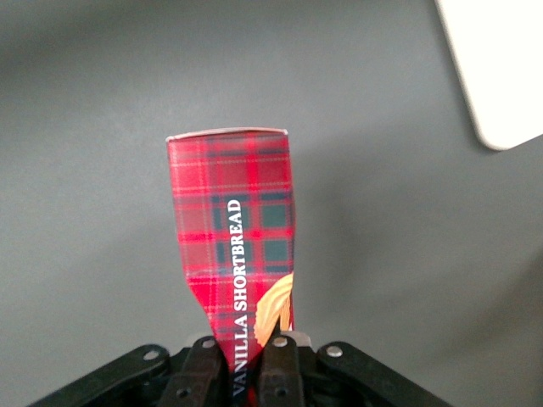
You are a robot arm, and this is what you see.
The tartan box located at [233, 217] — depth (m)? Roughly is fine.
0.11 m

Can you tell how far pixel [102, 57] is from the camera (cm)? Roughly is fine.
36 cm

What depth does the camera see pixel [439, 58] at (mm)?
385 mm

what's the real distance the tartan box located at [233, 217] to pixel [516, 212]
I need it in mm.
458 mm

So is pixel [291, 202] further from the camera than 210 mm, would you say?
no

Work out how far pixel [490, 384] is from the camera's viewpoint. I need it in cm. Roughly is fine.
48 cm

